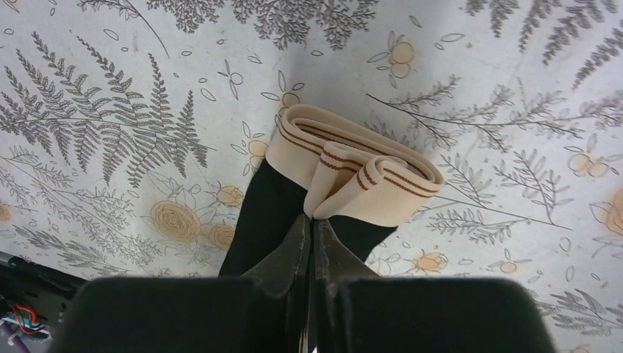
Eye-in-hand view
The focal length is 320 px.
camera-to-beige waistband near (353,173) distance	14.3 cm.
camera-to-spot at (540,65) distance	14.0 cm.
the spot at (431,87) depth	15.4 cm.
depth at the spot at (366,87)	15.9 cm.
